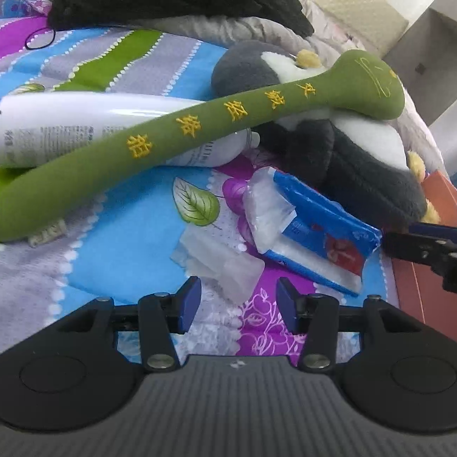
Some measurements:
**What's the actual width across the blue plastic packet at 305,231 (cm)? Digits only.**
6.4

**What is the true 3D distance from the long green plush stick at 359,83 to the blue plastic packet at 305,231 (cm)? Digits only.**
16.8

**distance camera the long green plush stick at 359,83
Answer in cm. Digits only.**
22.7

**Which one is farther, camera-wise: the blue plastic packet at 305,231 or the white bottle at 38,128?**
blue plastic packet

